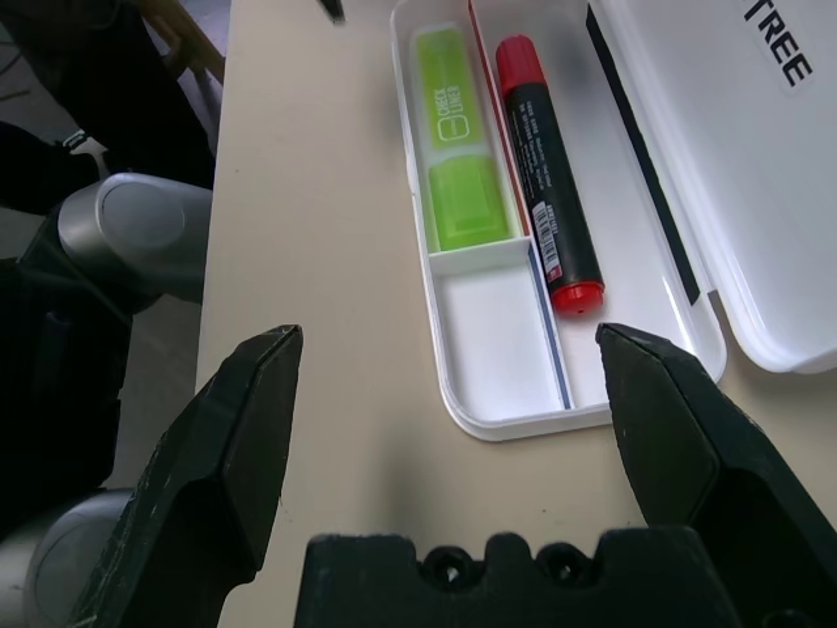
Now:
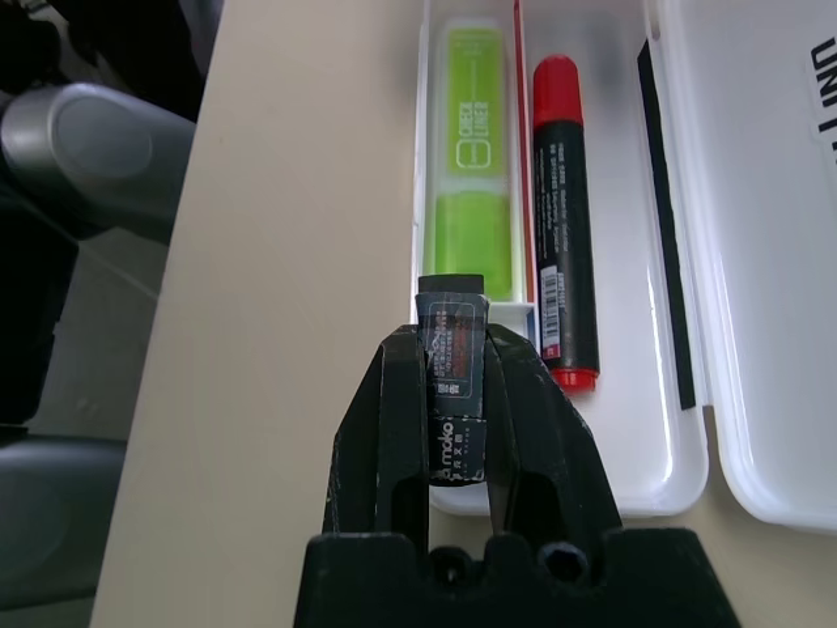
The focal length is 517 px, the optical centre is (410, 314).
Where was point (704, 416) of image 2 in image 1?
[710, 301]
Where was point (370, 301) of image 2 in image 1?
[387, 271]
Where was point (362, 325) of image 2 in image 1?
[383, 292]
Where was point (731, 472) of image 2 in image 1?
[746, 341]
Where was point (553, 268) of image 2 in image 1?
[542, 204]
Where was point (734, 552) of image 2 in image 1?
[776, 429]
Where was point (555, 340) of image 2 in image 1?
[555, 263]
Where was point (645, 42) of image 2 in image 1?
[588, 8]
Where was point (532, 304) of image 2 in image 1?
[529, 237]
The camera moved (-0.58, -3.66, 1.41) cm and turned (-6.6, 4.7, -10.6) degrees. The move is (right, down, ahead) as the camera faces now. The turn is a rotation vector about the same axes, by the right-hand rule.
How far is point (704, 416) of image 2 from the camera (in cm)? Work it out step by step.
Same point in image 1: (710, 301)
Lens distortion: small
With the camera's turn undone = (710, 301) rotated by (6.6, -4.7, 10.6) degrees = (660, 293)
Shift in y = 293 - 416 = -123 px
Pixels from centre = 293 - 314 = -21 px
Depth = (focal length * move down - pixels from centre * move ahead) / shift = (517 * (-3.66) - (-21) * 1.41) / (-123) = (-1892.22 - (-29.61)) / (-123) = -1862.61 / (-123) = 15.1 cm
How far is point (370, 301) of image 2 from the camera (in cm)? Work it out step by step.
Same point in image 1: (387, 271)
Lens distortion: small
With the camera's turn undone = (387, 271) rotated by (6.6, -4.7, 10.6) degrees = (358, 202)
Shift in y = 202 - 301 = -99 px
Pixels from centre = 202 - 314 = -112 px
Depth = (focal length * move down - pixels from centre * move ahead) / shift = (517 * (-3.66) - (-112) * 1.41) / (-99) = (-1892.22 - (-157.92)) / (-99) = -1734.3 / (-99) = 17.5 cm
